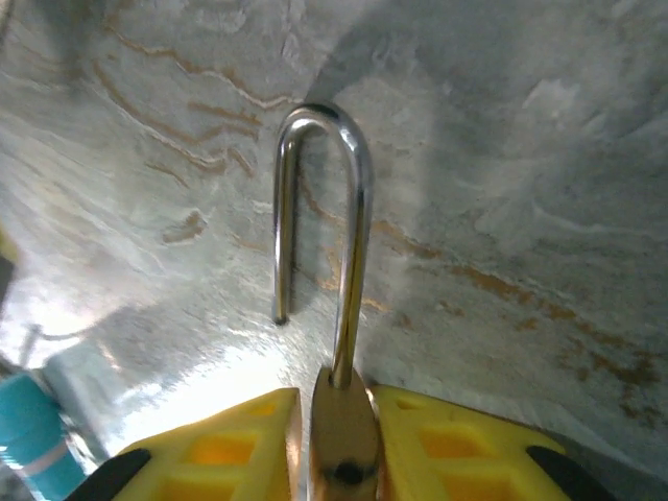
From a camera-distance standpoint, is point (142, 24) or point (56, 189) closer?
point (142, 24)

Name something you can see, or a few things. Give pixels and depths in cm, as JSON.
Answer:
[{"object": "padlock", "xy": [338, 459], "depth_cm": 7.1}]

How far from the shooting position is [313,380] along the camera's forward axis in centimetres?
10.4

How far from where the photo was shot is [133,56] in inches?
3.83

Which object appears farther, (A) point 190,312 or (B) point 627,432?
(A) point 190,312

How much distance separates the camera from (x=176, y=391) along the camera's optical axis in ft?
0.537

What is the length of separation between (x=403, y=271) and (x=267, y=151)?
0.036 m

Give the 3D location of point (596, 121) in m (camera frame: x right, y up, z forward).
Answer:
(0.031, 0.015, 0.049)

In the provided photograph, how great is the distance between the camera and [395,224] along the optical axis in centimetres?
7.1

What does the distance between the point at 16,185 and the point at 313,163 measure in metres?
0.177

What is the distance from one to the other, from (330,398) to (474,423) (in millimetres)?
28

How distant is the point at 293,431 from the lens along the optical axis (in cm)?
8.3

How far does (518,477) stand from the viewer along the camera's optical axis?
0.189ft

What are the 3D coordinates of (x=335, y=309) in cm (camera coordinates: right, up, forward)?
(0.0, -1.3, 8.9)

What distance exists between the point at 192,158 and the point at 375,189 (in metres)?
0.051

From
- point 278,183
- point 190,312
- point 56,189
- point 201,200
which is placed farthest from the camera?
point 56,189

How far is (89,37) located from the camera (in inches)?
4.12

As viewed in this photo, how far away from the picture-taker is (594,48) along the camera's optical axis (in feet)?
0.152
